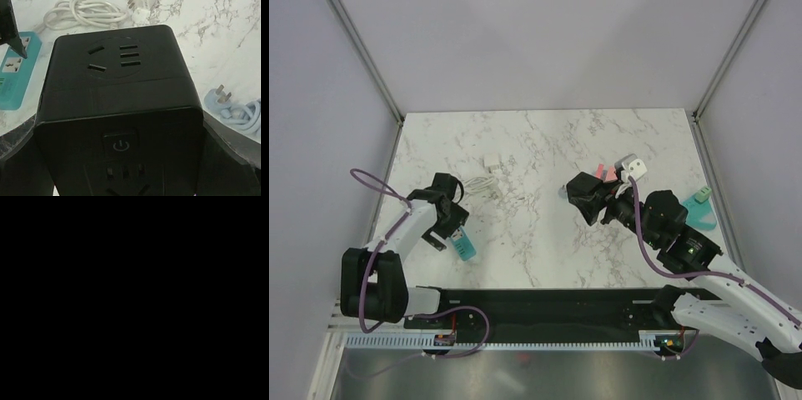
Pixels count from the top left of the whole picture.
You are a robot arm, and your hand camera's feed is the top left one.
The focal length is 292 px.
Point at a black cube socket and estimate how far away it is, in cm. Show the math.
Pixel: (118, 113)
Endpoints: (36, 127), (202, 109)
Size in pixels = sqrt((202 - 36)^2 + (127 - 109)^2) = 167 px
True size: about 5.7 cm
Depth = focal length * true size / size in pixels = 292 * 5.7 / 167 = 10.0 cm
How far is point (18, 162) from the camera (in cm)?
8.6
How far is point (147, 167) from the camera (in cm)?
11.3
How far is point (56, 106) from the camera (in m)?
0.102
